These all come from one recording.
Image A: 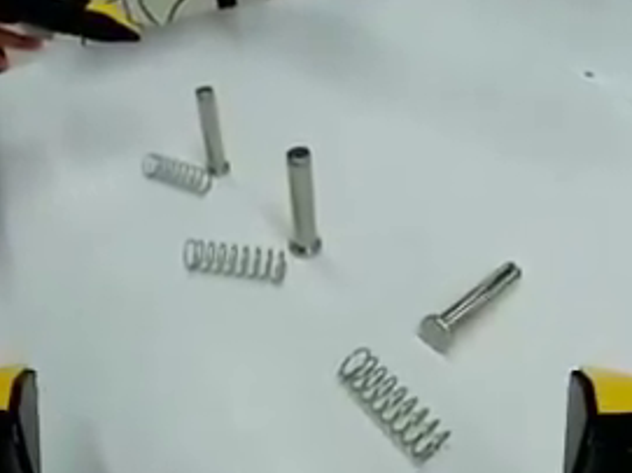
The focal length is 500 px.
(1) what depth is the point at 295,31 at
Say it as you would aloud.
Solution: Fifty-six centimetres.
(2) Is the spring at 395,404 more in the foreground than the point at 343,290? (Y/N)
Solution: Y.
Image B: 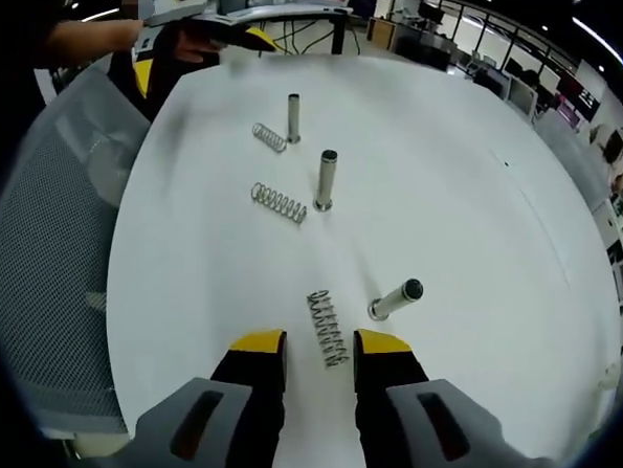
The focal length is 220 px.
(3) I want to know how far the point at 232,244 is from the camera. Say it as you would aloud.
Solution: Seventeen centimetres.
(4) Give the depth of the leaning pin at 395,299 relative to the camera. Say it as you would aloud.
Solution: Eleven centimetres.
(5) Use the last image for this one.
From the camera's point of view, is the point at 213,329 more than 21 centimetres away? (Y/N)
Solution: N.
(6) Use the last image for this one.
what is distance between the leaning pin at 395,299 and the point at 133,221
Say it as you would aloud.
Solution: Twenty-four centimetres.
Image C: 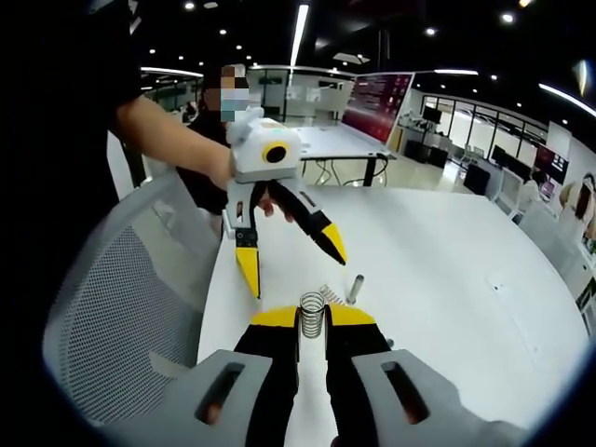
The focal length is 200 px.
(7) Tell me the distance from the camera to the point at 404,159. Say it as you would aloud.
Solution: Four hundred thirty-three centimetres.
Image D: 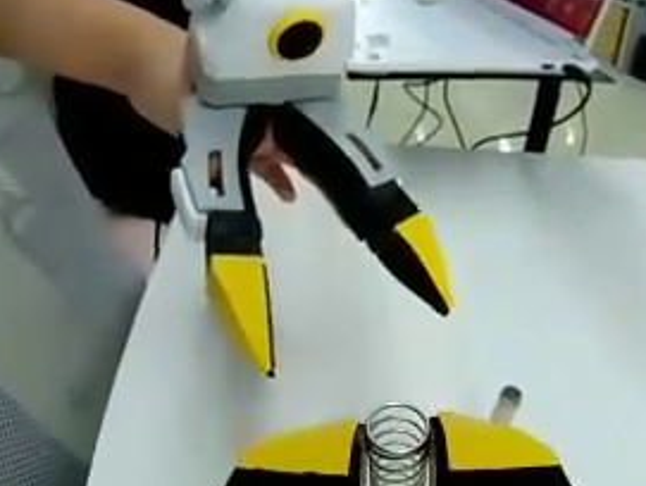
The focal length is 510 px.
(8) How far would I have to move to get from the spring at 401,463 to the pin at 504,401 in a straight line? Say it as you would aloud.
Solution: Fourteen centimetres.
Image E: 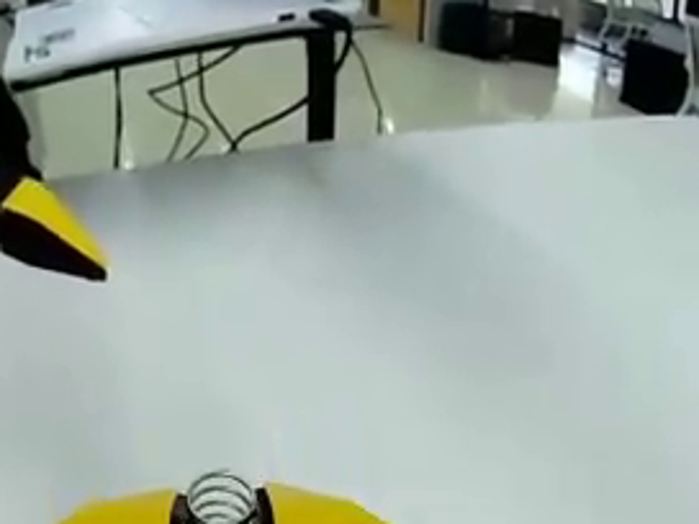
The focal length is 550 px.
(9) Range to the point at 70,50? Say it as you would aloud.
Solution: Thirty centimetres.
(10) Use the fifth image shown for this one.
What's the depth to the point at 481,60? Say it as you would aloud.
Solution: Four hundred seventy-one centimetres.
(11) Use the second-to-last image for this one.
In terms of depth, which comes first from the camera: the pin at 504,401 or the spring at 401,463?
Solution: The spring.
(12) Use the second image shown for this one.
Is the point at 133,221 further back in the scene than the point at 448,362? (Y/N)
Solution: Y.
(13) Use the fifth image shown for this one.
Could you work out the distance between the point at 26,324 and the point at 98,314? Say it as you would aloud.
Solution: Five centimetres.
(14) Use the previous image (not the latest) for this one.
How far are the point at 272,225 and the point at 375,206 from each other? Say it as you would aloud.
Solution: Twenty-three centimetres.
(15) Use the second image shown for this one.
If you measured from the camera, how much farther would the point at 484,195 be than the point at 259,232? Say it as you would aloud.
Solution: Four centimetres.
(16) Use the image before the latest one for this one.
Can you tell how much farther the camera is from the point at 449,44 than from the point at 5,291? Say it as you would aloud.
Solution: Twenty-two centimetres.
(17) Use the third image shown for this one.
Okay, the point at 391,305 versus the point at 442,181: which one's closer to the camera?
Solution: The point at 391,305.
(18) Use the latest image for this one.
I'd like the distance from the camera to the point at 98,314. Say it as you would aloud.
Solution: Twenty-nine centimetres.
